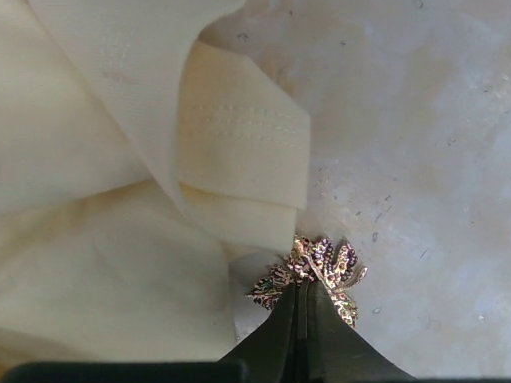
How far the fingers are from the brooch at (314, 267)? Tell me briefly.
It measures 0.4 inches.
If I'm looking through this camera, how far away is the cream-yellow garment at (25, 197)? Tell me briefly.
It's about 4.4 inches away.
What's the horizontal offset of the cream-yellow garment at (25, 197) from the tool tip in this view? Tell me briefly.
2.9 inches to the left.
